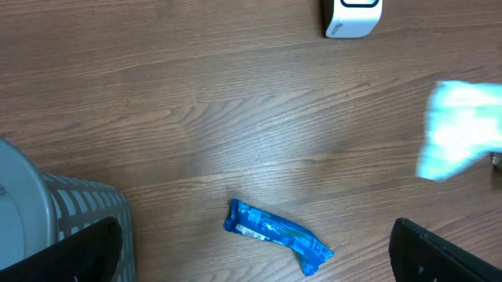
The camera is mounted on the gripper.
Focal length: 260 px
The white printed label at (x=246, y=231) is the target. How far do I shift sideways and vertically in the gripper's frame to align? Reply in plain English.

To line the gripper up with the white printed label at (x=246, y=231) in its own frame, it should move 9 millimetres left and 232 millimetres down.

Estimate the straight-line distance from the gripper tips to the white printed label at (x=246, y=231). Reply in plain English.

The white printed label at (x=246, y=231) lies roughly 325 millimetres from the fingertips.

